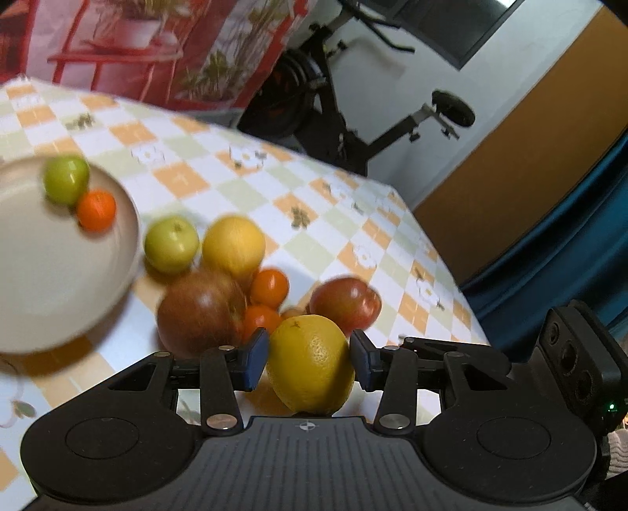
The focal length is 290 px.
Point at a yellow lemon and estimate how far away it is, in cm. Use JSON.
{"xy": [234, 243], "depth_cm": 22.4}
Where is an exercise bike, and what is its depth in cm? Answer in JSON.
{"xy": [282, 111], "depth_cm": 126.3}
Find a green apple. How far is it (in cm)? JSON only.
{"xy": [171, 242], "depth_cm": 20.2}
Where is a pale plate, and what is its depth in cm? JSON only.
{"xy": [62, 275], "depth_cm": 16.0}
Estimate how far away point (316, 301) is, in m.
0.273
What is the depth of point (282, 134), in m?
1.331
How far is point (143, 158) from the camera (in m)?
0.287
